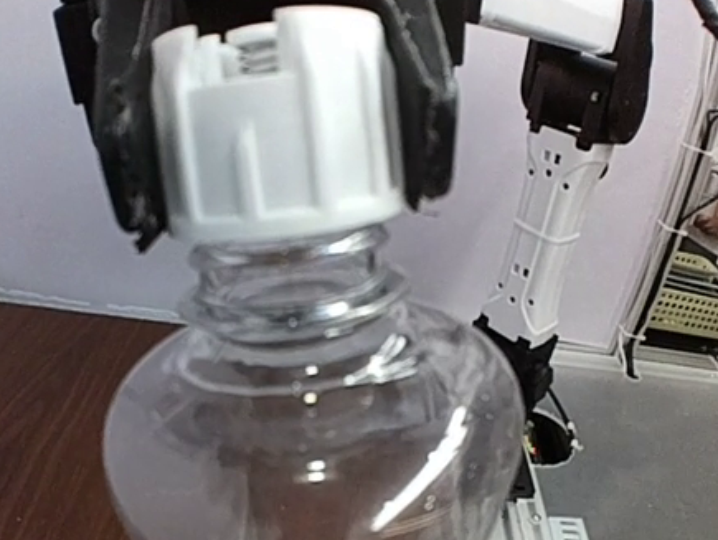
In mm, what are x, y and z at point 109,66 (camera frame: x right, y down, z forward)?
(-32, -27, 64)

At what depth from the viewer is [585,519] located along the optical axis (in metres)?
0.487

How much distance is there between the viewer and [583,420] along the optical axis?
0.634m

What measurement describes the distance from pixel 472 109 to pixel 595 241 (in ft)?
0.798

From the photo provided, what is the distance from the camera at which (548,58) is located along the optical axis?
0.409 meters

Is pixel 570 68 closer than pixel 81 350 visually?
Yes

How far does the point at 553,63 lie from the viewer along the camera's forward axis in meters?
0.408

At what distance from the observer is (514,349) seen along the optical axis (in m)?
0.490

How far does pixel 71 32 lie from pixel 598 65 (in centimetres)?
38.1

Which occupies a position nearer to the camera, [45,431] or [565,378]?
[45,431]

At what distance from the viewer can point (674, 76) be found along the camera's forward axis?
612 mm

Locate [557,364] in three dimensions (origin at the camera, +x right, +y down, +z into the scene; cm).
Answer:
(28.0, 12.7, 74.0)

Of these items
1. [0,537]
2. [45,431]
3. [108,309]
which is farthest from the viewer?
[108,309]

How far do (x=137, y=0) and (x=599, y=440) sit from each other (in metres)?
0.664

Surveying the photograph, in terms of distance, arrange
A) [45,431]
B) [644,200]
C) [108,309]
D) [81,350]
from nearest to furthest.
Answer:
1. [45,431]
2. [81,350]
3. [644,200]
4. [108,309]

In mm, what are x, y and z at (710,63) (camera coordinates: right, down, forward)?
(450, -276, 590)

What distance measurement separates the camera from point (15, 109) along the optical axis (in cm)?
64.6

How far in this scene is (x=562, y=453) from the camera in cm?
56.9

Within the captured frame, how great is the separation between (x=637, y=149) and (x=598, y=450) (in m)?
0.381

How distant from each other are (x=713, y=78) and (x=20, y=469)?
0.917 m

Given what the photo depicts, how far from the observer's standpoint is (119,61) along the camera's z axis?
0.211 feet

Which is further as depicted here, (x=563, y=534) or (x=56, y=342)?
(x=56, y=342)

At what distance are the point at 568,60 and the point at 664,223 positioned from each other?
39.0cm
